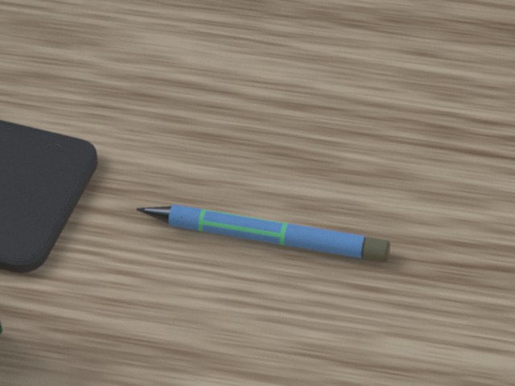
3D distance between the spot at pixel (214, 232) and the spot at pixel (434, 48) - 14.9 centimetres
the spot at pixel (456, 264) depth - 73.9 centimetres
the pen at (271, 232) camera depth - 74.3 centimetres
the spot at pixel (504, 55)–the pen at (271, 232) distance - 15.4 centimetres
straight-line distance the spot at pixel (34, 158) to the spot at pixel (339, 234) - 13.9 centimetres
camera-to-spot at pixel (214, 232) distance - 75.1 centimetres
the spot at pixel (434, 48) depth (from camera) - 82.5 centimetres
